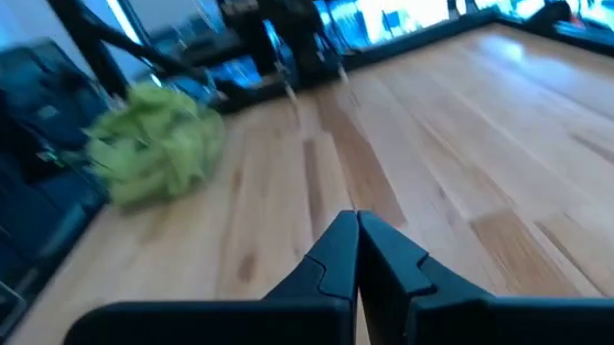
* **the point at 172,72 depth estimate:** 694 millimetres.
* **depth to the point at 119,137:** 509 millimetres.
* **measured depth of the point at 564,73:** 430 millimetres.
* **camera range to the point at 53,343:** 344 millimetres.
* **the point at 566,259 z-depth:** 234 millimetres.
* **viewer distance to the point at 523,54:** 514 millimetres.
